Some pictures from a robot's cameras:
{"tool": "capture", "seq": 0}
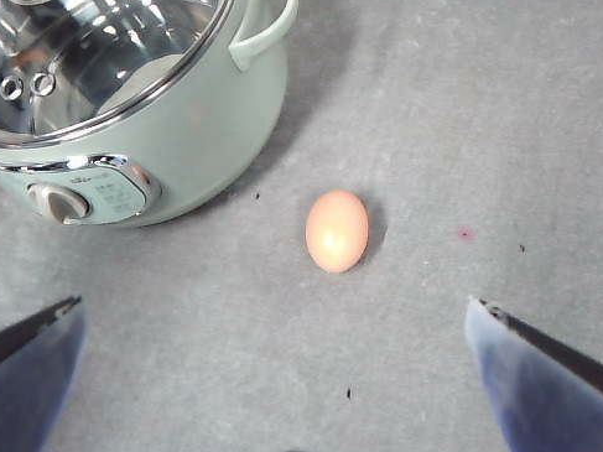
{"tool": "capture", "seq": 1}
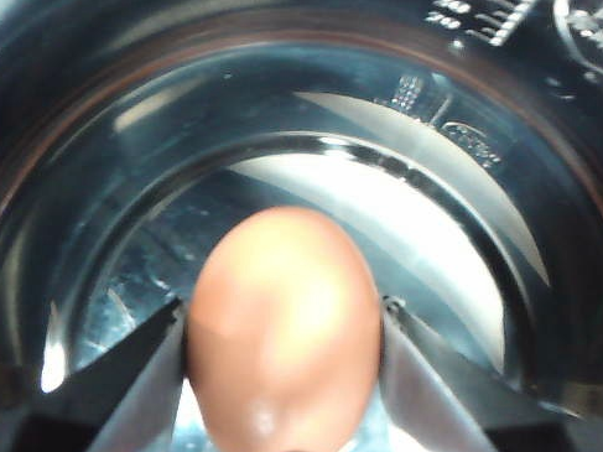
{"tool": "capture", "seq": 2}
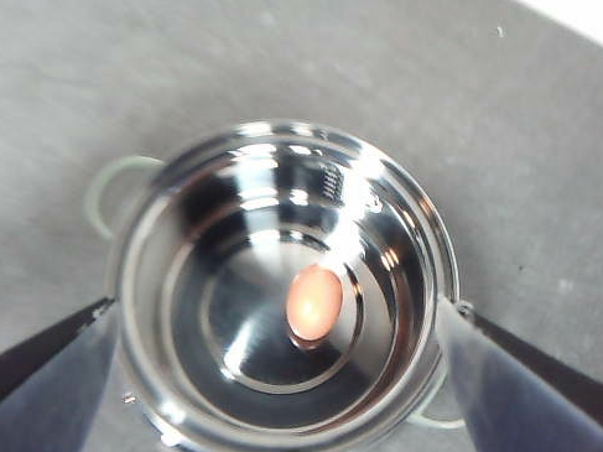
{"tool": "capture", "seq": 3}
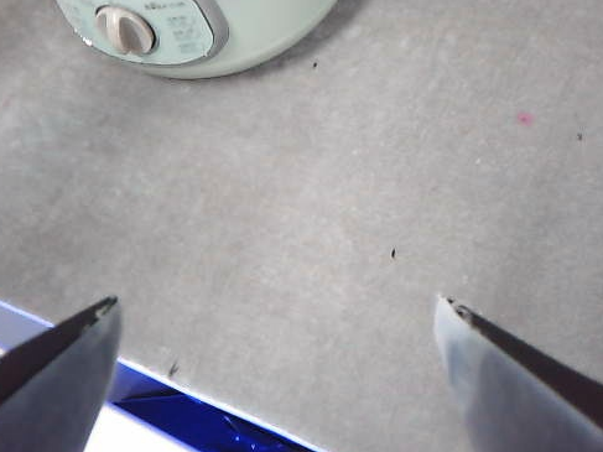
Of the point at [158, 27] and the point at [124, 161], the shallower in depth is the point at [158, 27].
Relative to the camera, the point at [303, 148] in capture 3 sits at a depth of forty centimetres.
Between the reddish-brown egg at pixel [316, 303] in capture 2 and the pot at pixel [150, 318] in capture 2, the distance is twelve centimetres.
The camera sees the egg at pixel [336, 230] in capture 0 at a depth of thirty-seven centimetres.
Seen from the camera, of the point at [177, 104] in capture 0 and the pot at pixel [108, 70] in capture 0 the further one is the pot at pixel [108, 70] in capture 0.
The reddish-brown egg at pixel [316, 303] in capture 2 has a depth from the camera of forty-one centimetres.
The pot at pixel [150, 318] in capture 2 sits thirty-eight centimetres from the camera.
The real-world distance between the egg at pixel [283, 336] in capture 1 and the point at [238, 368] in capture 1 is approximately one centimetre.
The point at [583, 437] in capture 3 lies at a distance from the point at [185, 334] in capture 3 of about thirty-one centimetres.
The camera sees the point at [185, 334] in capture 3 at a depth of thirty-seven centimetres.
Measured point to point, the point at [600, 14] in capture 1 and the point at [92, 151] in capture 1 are twelve centimetres apart.
